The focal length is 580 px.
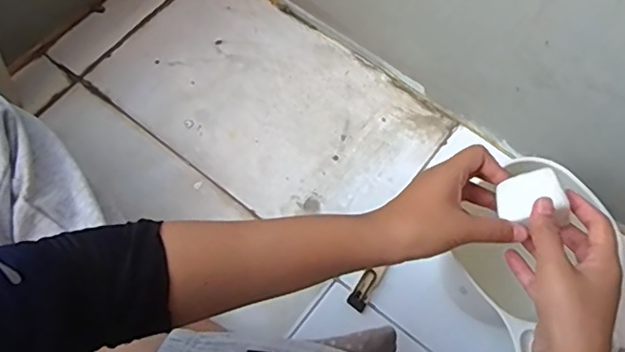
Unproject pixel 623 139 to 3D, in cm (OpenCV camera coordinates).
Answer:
(29.3, -3.4, 54.1)

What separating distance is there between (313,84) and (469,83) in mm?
191

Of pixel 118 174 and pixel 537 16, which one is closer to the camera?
pixel 537 16

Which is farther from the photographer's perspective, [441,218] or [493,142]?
[493,142]

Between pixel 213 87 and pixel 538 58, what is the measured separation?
378mm

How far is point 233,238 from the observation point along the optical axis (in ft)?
1.26

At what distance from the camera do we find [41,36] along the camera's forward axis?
0.72 meters

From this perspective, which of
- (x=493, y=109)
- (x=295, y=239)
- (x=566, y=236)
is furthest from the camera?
(x=493, y=109)

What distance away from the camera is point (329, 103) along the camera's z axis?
70.7 cm

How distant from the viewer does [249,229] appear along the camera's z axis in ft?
1.28

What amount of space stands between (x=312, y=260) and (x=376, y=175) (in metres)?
0.28

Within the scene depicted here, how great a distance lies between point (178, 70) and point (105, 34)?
11.6 cm

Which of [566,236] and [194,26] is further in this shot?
[194,26]

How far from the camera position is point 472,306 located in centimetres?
58.8

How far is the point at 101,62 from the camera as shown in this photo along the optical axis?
0.73 metres

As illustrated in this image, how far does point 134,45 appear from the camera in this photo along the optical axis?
2.427 ft

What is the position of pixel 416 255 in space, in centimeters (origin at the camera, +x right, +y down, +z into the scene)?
(7.8, 5.9, 42.8)

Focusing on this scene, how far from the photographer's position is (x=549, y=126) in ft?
1.95

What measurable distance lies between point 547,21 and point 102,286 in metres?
0.41

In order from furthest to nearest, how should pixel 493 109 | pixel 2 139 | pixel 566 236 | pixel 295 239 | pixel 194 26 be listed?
pixel 194 26
pixel 493 109
pixel 2 139
pixel 566 236
pixel 295 239

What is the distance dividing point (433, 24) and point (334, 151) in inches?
7.20

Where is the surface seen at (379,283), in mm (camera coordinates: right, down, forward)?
(72, 116, 619)

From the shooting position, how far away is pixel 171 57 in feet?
2.39
